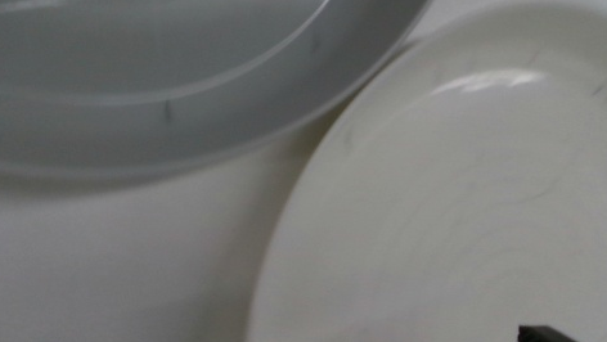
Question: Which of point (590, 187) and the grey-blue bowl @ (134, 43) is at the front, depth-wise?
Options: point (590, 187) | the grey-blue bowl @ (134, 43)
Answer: the grey-blue bowl @ (134, 43)

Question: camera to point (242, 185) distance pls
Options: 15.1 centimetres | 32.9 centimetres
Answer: 15.1 centimetres

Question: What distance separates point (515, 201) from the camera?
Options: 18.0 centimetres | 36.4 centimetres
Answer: 18.0 centimetres

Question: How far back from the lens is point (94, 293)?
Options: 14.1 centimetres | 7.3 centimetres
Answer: 14.1 centimetres

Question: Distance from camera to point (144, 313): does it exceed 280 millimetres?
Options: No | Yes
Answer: No

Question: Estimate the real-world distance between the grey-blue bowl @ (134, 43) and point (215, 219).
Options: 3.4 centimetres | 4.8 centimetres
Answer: 4.8 centimetres

